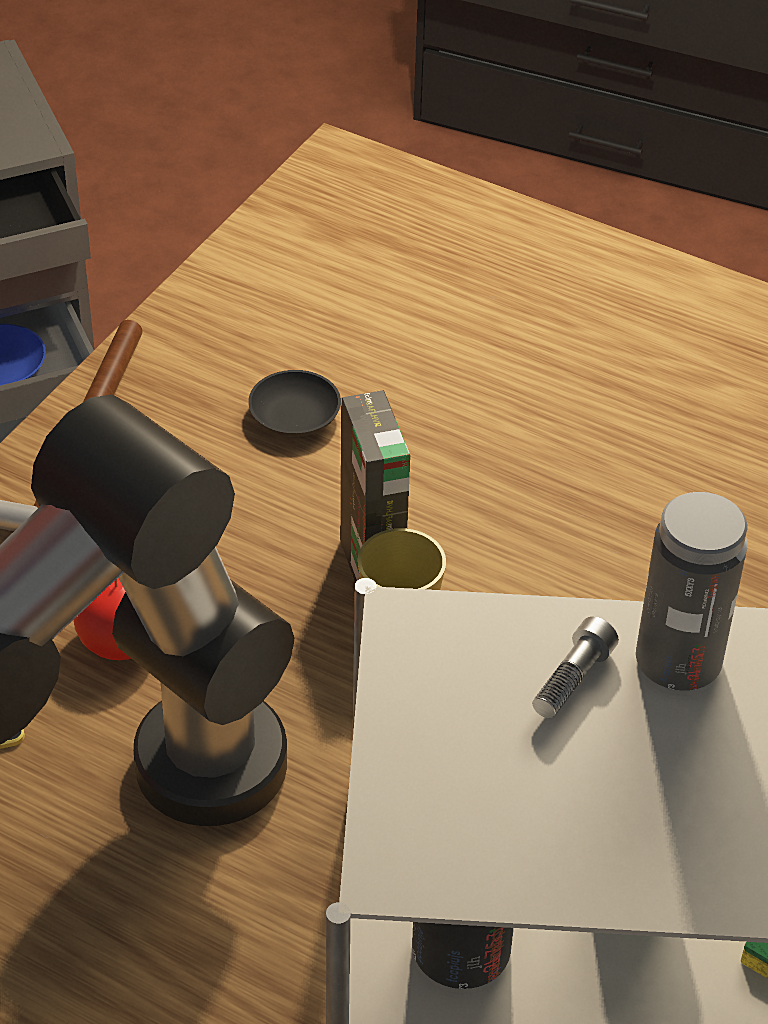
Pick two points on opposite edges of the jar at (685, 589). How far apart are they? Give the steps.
Physical span ≈ 6.3 cm
Edge pixels: (647, 583), (736, 598)
Apparent span = √((736 - 647)² + (598 - 583)²) = 90 px
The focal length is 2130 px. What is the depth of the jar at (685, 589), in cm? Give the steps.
Depth = focal length × physical span / apparent span = 2130 × 6.3 / 90 = 149.1 cm
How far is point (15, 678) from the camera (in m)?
1.55
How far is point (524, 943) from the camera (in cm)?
170.8
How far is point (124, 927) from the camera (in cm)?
171.7
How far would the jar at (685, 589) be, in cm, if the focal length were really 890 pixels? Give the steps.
Depth = focal length × physical span / apparent span = 890 × 6.3 / 90 = 62.3 cm
